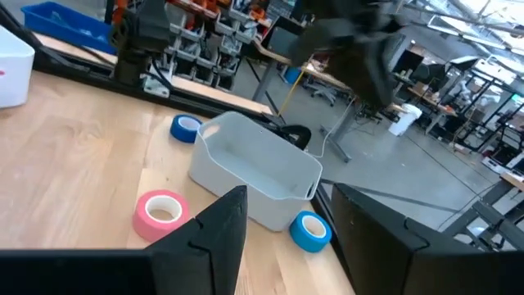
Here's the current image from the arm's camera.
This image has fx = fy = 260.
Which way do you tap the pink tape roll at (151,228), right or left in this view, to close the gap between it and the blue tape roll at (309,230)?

Right.

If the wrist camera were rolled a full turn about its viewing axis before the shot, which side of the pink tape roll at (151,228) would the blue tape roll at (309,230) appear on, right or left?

Right.

